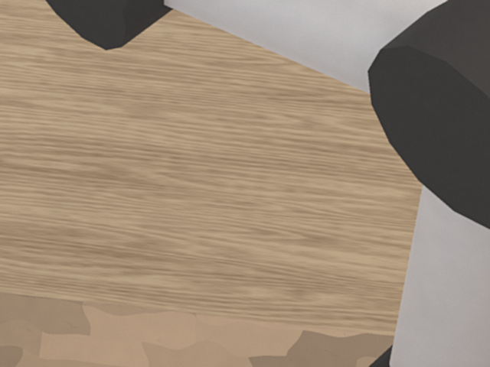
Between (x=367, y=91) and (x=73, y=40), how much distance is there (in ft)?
4.663

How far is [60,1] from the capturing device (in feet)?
2.436

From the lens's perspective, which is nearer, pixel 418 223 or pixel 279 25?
pixel 279 25

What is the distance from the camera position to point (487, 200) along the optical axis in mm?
614

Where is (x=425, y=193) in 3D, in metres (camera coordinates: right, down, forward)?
(0.082, 0.004, 0.701)

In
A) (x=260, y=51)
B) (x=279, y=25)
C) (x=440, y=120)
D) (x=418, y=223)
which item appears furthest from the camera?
(x=260, y=51)

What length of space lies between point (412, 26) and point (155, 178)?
1340mm

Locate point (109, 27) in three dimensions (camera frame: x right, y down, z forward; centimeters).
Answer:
(-6.3, -7.2, 71.5)

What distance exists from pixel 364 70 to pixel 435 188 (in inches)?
2.25

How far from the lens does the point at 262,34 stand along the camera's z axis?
66.9 centimetres

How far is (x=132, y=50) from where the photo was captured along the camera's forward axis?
2032 mm

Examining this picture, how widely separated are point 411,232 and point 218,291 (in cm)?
25.1

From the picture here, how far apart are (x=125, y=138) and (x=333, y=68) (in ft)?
4.342

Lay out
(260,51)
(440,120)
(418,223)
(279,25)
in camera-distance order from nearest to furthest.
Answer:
1. (440,120)
2. (279,25)
3. (418,223)
4. (260,51)

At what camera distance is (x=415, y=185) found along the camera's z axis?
1.932 metres

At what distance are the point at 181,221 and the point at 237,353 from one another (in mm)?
825

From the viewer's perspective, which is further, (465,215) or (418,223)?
(418,223)

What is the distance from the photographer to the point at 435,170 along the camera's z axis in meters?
0.631

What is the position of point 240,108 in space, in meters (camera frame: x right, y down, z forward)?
(-0.005, -0.097, 1.988)

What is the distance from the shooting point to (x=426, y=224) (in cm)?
71.0

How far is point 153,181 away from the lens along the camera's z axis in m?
1.931

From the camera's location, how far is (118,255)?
187.7 cm
